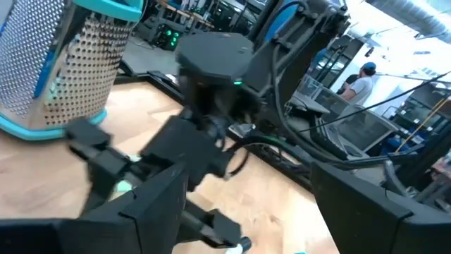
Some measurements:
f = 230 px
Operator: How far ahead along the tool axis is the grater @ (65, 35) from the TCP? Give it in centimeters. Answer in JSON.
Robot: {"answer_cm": 16.5}
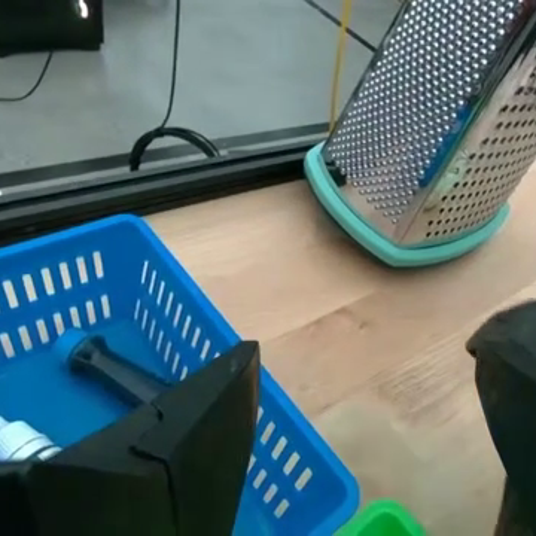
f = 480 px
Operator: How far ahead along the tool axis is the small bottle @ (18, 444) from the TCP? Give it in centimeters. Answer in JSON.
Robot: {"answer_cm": 4.4}
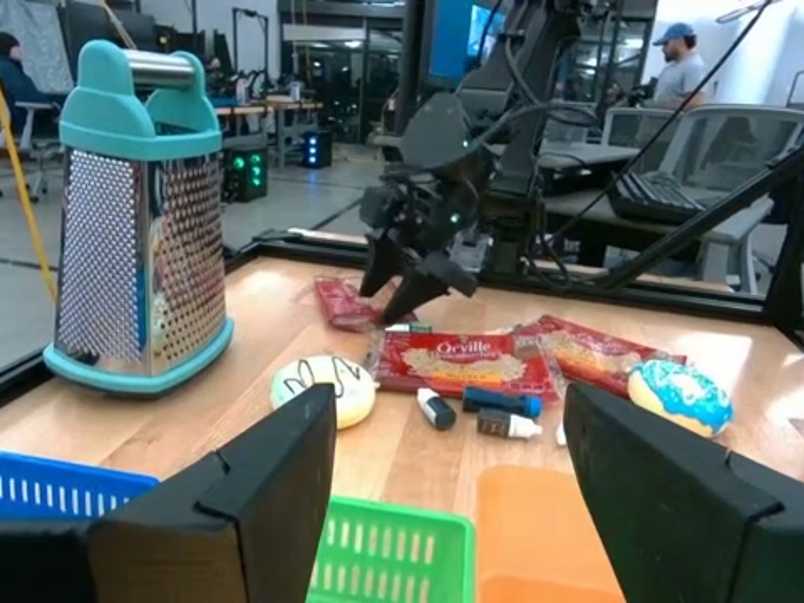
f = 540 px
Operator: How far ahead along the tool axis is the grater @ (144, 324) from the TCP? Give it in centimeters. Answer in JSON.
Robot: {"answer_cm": 28.3}
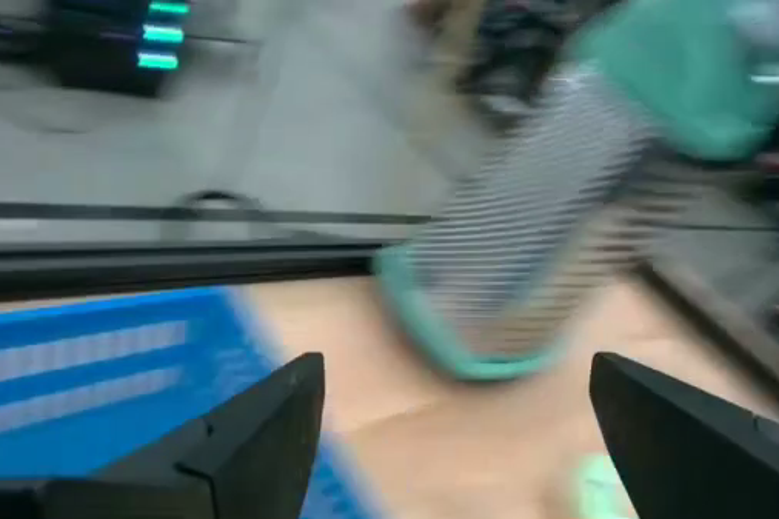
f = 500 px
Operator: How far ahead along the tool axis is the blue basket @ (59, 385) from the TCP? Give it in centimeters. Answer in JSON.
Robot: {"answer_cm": 6.6}
